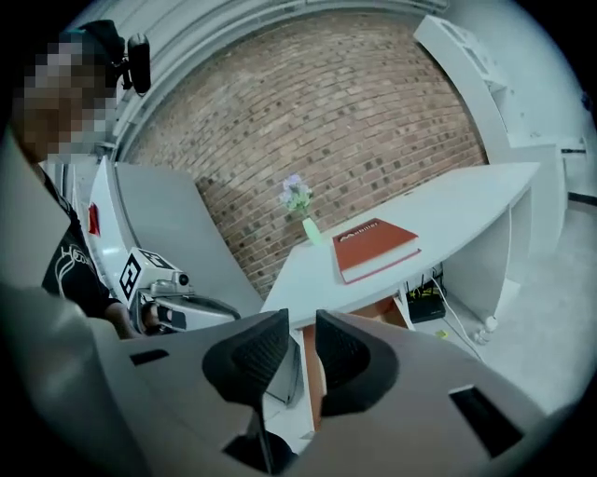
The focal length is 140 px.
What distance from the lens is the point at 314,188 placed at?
2.624 ft

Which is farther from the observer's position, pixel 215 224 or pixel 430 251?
pixel 215 224

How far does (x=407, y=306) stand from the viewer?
0.299 metres

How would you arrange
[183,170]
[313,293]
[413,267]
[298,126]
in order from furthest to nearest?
[183,170] > [298,126] > [313,293] > [413,267]

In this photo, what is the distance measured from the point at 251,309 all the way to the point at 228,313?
0.783 m

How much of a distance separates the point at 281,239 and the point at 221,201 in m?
0.491

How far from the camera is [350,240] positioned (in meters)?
0.397

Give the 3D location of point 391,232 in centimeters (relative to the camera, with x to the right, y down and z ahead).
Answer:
(22.3, -1.6, 31.1)

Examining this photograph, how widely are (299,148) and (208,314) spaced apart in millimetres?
879

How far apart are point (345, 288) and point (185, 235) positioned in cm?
74.4

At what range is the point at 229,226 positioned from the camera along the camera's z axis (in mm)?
909

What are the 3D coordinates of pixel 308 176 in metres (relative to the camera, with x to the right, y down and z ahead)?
(0.043, -0.368, 0.785)

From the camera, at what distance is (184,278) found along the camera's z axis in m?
0.183

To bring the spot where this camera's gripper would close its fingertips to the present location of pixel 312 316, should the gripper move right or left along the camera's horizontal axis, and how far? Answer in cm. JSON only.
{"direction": "right", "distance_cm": 2.9}

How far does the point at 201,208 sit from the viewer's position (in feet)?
2.524

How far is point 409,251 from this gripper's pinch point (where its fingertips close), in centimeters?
25.9

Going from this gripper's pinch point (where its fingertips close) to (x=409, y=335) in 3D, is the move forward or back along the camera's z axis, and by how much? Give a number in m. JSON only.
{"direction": "back", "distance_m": 0.052}

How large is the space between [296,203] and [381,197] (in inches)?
21.07

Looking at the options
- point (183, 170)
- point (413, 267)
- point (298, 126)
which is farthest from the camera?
point (183, 170)

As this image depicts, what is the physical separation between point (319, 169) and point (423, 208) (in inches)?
22.67

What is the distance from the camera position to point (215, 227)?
835 mm

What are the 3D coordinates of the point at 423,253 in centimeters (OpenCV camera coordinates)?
(25.2, 3.1, 23.3)

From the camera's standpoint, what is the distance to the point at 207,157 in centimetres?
79.1

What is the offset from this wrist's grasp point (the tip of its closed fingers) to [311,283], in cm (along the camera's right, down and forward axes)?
(3.4, 6.9, 26.3)

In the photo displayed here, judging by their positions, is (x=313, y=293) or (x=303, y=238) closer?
(x=313, y=293)

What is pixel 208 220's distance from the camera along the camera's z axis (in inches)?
31.10
